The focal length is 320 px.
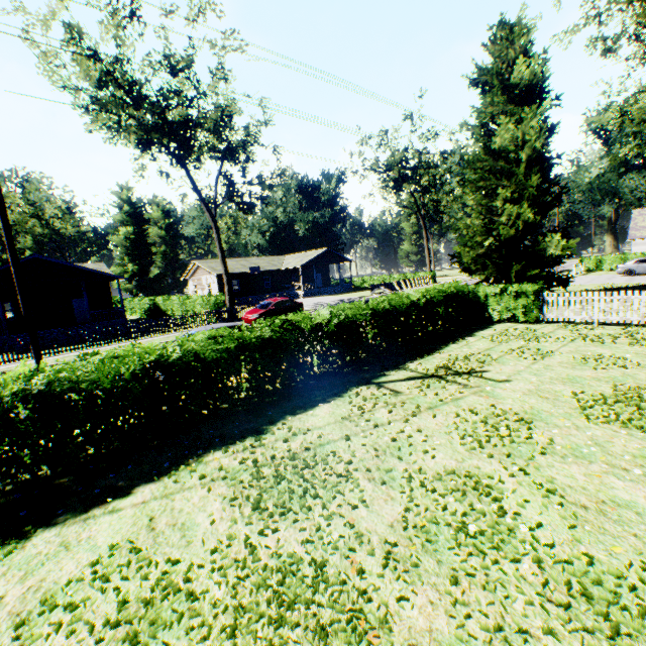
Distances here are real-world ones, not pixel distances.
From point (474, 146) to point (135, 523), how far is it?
48351mm

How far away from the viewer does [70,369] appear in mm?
5781

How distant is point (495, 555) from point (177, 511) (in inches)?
166

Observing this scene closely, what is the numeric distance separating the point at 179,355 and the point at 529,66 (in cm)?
2362

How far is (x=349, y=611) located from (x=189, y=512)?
8.94 feet

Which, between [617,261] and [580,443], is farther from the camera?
[617,261]

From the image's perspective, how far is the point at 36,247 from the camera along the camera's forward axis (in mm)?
74375

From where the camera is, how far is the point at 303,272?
5134cm

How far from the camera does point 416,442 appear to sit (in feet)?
19.4

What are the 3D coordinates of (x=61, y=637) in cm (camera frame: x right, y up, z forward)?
(-255, -306, 315)

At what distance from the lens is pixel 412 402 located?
25.1ft

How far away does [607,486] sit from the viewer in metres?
4.38

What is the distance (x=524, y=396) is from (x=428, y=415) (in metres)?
2.40

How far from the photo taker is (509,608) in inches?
118

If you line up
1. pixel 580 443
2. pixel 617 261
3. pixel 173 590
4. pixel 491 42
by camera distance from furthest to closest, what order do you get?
pixel 617 261
pixel 491 42
pixel 580 443
pixel 173 590

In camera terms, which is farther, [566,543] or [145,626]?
[566,543]

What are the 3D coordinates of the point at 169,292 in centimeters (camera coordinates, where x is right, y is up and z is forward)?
(-3583, 717, 7519)

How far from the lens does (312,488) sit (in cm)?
496

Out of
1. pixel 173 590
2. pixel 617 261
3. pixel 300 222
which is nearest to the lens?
pixel 173 590

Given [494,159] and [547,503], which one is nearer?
[547,503]

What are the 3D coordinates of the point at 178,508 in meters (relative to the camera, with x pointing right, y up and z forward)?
(-2.16, -2.76, 4.82)

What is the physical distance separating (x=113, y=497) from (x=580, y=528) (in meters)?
6.59

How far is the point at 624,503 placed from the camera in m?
4.06
